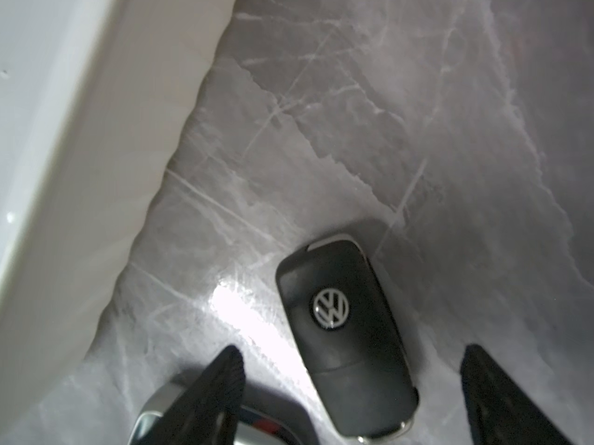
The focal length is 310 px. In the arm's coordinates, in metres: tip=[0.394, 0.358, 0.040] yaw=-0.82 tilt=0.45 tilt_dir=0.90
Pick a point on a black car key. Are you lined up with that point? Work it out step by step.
Black car key: at (346, 328)
Spot straight below the gripper: (342, 350)
Error right in the image ≈ 0.001 m
Error up in the image ≈ 0.007 m
Image right, in the arm's axes = (cos(yaw), sin(yaw)) = (cos(-0.82), sin(-0.82)) = (0.682, -0.731)
Image up, in the arm's axes = (-sin(yaw), cos(yaw)) = (0.731, 0.682)
Move = error right * image right + error up * image up = 0.001 * (0.682, -0.731) + 0.007 * (0.731, 0.682) = (0.006, 0.004) m
Target = tip + move = (0.394, 0.358) + (0.006, 0.004) = (0.400, 0.362) m
Length of the move = sqrt(0.006^2 + 0.004^2) = 0.007 m
Lined up (within 0.02 m)? 0.007 < 0.02, so yes
